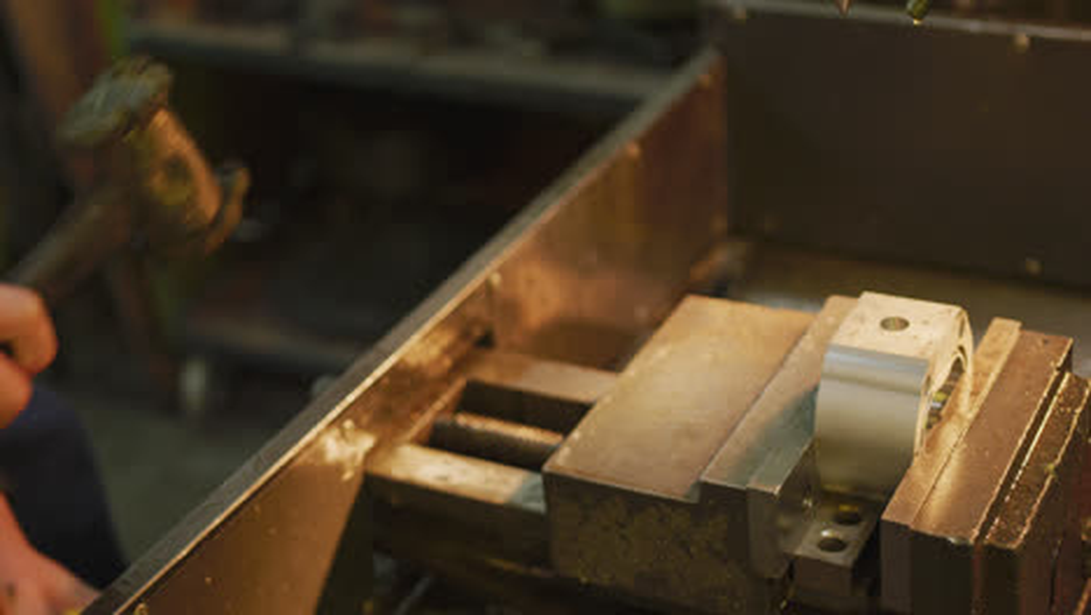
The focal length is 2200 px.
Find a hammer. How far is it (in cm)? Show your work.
Location: (131, 182)
Opposite edges: (54, 301), (171, 78)
Size in the image = sqrt((171 - 54)**2 + (301 - 78)**2) = 252 px
True size ~ 14.3 cm
Distance = focal length * true size / size in the image = 2200 * 14.3 / 252 = 124.8 cm
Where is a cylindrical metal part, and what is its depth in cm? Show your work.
Location: (495, 439)
Opposite edges: (432, 429), (555, 448)
Size in the image = sqrt((555 - 432)**2 + (448 - 429)**2) = 124 px
True size ~ 7.2 cm
Distance = focal length * true size / size in the image = 2200 * 7.2 / 124 = 127.7 cm
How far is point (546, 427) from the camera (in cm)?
129.2
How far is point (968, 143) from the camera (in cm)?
145.9
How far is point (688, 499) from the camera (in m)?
1.11
